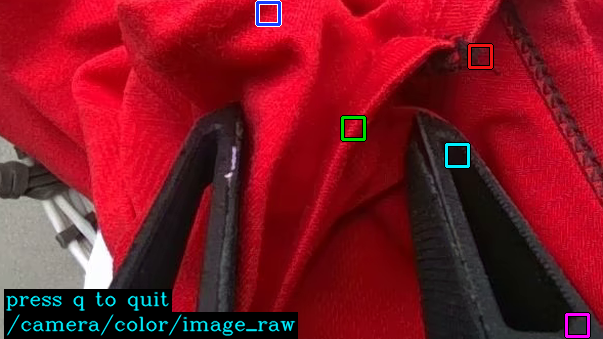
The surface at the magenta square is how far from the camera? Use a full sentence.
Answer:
The image puts the surface at the magenta square at a depth of 8.2 cm.
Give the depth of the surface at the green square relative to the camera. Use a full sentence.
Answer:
The surface at the green square is at a depth of 11.1 cm.
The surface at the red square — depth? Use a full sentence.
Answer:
The estimated depth of the surface at the red square from the camera is 12.0 cm.
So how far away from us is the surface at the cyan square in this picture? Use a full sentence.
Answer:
The z-distance from the camera to the surface at the cyan square is 11.3 cm.
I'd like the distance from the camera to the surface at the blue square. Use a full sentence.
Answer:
In camera coordinates, the surface at the blue square has a depth of 11.0 cm.
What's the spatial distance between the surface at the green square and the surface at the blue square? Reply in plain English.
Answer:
Straight-line distance, the surface at the green square to the surface at the blue square: 2.4 cm.
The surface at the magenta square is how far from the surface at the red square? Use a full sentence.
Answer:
The vector from the surface at the red square to the surface at the magenta square has a length of 5.4 cm.
